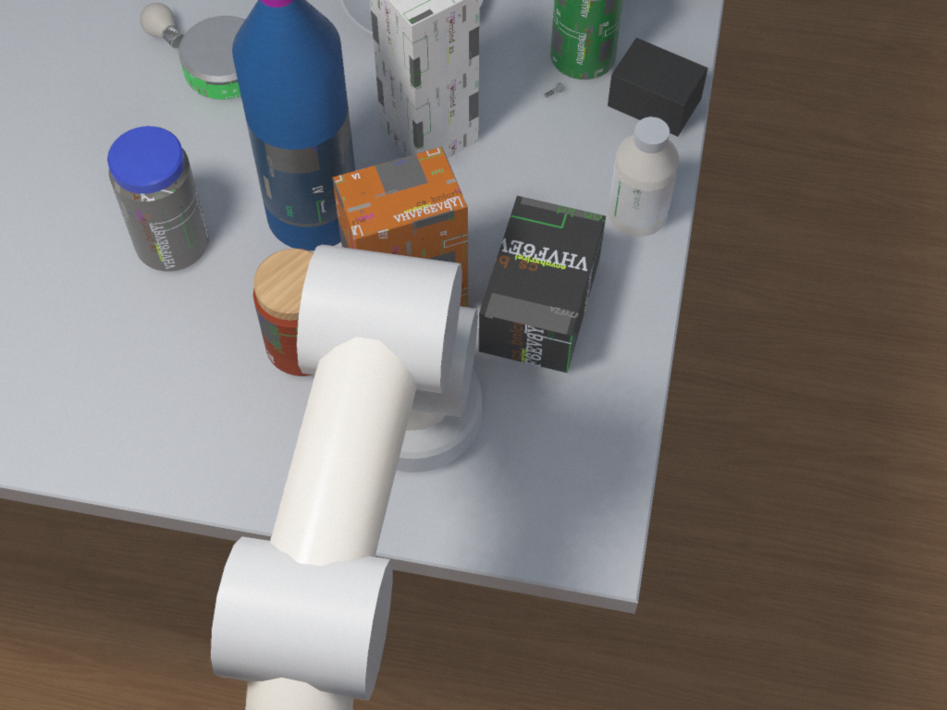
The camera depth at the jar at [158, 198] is 126 cm.
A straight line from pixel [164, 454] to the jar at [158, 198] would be 22 cm long.
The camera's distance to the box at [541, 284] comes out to 127 cm.
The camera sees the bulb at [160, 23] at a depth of 147 cm.
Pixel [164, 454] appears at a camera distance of 127 cm.
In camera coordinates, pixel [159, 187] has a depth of 125 cm.
